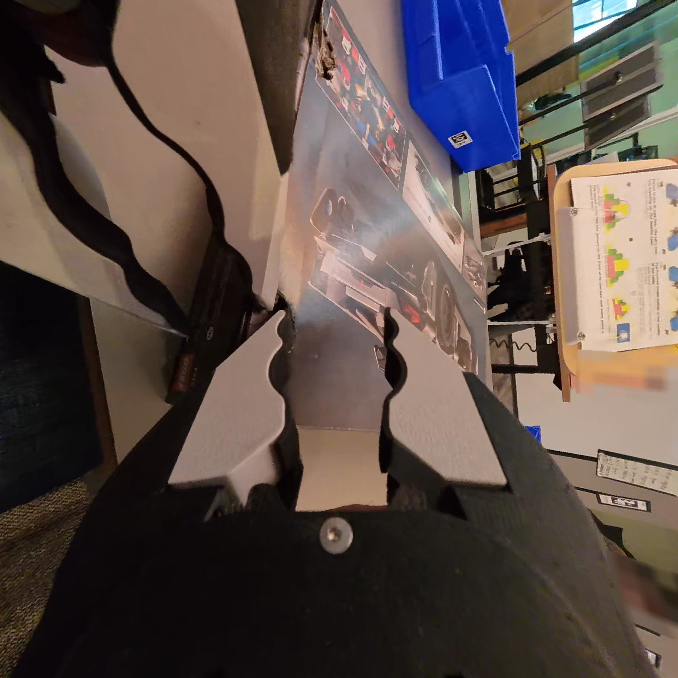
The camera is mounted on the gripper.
### distance camera the spot at pixel (x=70, y=516)
(A) 129 centimetres
(B) 63 centimetres
(C) 31 centimetres
(D) 263 centimetres
(B)

### distance camera the spot at pixel (x=351, y=291)
(A) 30 centimetres
(B) 51 centimetres
(C) 18 centimetres
(C)

### distance camera the spot at pixel (x=223, y=514)
(A) 12 centimetres
(B) 6 centimetres
(B)

### distance camera the spot at pixel (x=272, y=438)
(A) 2 centimetres
(B) 7 centimetres
(C) 1 centimetre
(D) 4 centimetres
(B)

### distance camera the spot at pixel (x=623, y=143)
(A) 414 centimetres
(B) 220 centimetres
(A)

### distance camera the spot at pixel (x=509, y=6)
(A) 436 centimetres
(B) 233 centimetres
(B)

### The spot at pixel (x=199, y=488): more than 3 centimetres from the lens or not?
(A) No
(B) Yes
(B)

